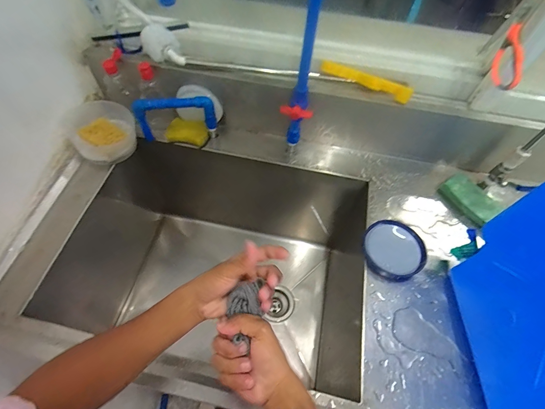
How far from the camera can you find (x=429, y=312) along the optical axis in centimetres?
56.1

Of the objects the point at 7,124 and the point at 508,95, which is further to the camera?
the point at 508,95

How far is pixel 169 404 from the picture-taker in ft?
3.588

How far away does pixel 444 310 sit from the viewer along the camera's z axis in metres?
0.564

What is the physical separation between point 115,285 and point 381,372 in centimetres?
72.2

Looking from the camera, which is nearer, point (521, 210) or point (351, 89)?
point (521, 210)

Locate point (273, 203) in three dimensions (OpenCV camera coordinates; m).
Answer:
(0.001, -0.004, 1.280)

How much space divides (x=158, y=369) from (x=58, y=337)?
185 millimetres

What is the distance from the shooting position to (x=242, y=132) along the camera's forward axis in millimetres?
802

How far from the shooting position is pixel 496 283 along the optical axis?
1.528ft

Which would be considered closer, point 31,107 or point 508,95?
point 31,107

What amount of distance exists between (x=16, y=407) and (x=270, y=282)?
0.969 feet

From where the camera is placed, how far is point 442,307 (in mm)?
567

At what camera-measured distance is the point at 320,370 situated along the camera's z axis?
819 mm

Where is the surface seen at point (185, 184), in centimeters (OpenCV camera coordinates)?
(-30.0, -6.5, 100.7)

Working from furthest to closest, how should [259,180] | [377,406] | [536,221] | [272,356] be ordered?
[259,180], [377,406], [536,221], [272,356]

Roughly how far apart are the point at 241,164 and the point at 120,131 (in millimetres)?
449

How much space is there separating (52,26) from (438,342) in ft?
3.049

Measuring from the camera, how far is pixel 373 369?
1.643 feet

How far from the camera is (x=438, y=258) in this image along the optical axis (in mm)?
625

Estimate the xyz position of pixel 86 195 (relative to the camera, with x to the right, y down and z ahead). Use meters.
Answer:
(-0.406, -0.018, 0.631)

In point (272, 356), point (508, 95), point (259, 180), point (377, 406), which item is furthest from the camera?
point (259, 180)

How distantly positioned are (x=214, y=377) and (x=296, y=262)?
0.586 metres
